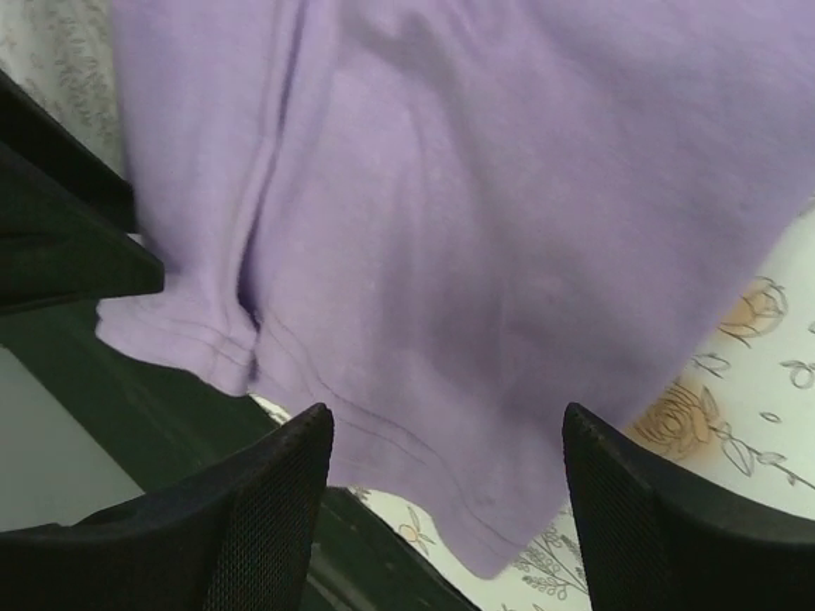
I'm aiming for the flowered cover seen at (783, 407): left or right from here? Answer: right
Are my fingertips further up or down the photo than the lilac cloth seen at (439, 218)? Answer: down
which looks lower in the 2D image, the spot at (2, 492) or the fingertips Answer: the spot at (2, 492)
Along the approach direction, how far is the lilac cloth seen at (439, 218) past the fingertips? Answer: roughly 2.1 inches
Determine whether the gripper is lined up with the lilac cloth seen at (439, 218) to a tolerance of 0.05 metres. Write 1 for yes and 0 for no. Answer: 1
